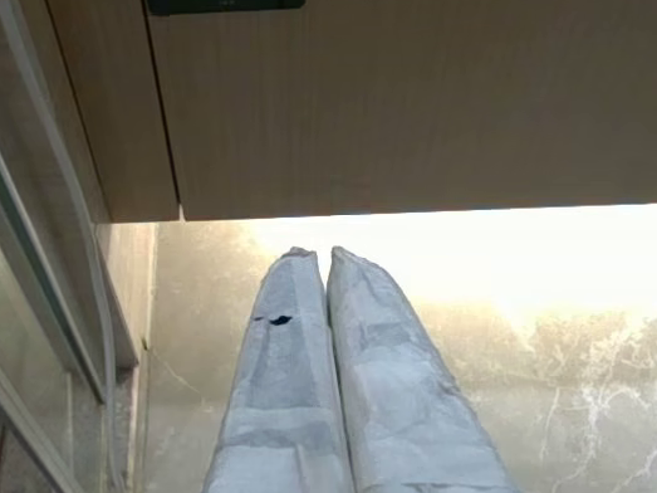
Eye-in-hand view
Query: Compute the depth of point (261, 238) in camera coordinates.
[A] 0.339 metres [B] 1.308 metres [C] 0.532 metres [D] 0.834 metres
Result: D
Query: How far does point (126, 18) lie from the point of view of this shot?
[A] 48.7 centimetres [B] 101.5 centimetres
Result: A
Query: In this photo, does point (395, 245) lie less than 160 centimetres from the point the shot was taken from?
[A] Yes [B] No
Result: A
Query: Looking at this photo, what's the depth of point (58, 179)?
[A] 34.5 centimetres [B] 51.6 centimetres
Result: B
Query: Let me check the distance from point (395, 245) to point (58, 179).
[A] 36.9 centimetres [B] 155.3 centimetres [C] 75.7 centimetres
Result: A
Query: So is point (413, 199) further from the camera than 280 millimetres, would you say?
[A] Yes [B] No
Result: A
